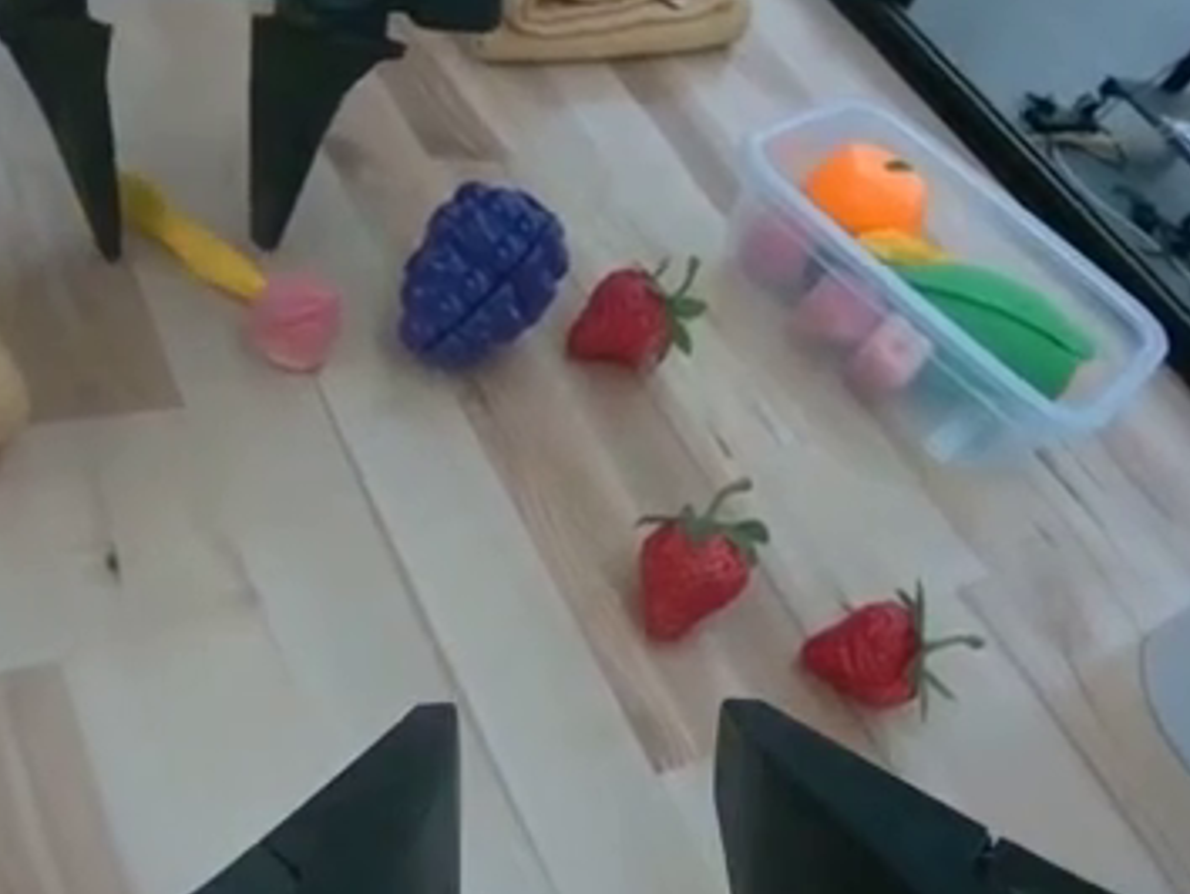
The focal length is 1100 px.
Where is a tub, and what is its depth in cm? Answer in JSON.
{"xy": [956, 283], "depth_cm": 43.3}
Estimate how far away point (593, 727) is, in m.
0.303
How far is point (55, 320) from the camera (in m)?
0.322
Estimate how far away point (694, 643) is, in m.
0.334
